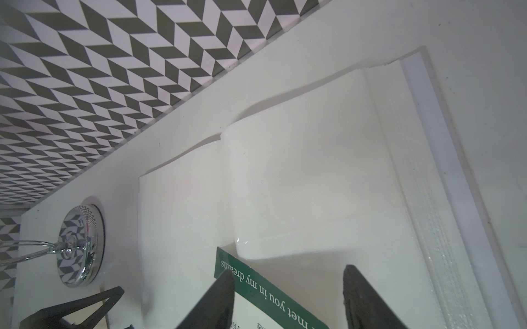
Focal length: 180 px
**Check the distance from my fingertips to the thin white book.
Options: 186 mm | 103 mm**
103 mm

